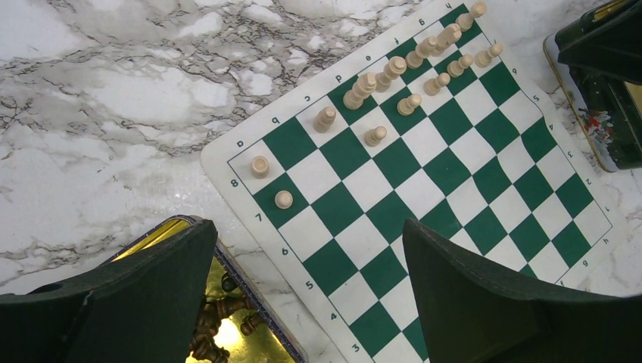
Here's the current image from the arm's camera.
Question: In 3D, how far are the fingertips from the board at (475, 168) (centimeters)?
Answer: 24.6 centimeters away.

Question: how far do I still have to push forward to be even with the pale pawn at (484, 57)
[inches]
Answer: Around 9.1 inches forward.

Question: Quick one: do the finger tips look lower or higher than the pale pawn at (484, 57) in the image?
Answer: In the image, the finger tips appear lower than the pale pawn at (484, 57).

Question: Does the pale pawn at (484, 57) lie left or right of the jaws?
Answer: For the pale pawn at (484, 57), it's right.

